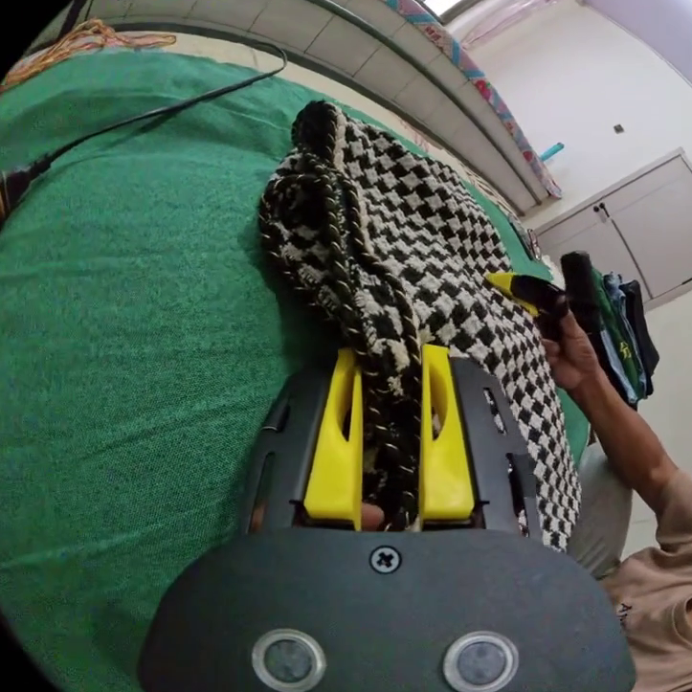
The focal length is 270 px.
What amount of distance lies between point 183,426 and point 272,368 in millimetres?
55

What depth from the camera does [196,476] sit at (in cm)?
10.4

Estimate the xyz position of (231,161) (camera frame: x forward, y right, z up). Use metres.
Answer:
(0.189, -0.103, 0.153)

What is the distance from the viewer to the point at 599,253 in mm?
1508

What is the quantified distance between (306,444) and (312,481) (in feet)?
0.041

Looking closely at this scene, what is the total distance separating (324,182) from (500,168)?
1933 mm

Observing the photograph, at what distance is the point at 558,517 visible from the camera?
17.0 cm

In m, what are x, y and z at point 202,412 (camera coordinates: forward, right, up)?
(0.116, -0.068, -0.030)

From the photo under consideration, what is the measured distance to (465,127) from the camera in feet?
3.384

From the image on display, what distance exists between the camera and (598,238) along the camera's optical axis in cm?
149.0

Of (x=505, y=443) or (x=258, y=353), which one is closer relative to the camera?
(x=505, y=443)

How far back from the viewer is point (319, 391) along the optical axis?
9.9cm

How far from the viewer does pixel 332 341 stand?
0.563 ft

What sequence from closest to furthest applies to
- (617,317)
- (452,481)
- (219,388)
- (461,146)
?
(452,481), (219,388), (617,317), (461,146)

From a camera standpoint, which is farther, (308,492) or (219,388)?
(219,388)

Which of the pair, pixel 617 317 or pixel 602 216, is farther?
pixel 602 216

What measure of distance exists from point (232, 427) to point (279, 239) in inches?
4.17

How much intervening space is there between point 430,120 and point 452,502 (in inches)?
58.65

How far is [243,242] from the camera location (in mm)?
163

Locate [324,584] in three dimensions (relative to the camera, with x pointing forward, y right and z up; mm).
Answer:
(42, -7, -47)

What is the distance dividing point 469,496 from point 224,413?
11.0 centimetres

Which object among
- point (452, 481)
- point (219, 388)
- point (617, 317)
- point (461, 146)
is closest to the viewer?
point (452, 481)

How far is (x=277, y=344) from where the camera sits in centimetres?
15.1
